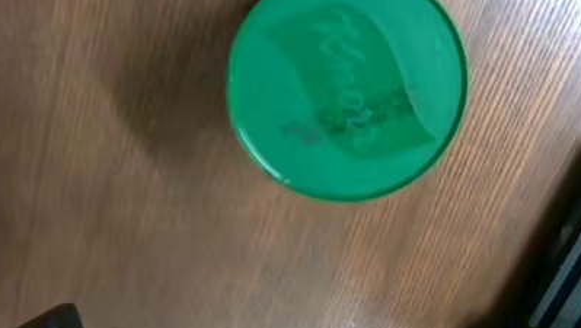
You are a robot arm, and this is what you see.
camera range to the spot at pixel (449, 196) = 228 millimetres.
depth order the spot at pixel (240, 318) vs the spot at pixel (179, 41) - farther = The spot at pixel (240, 318).
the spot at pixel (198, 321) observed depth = 257 millimetres.
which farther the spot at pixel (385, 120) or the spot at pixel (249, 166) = The spot at pixel (249, 166).
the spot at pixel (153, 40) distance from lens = 204 millimetres.
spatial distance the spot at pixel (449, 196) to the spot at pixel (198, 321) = 146 millimetres.
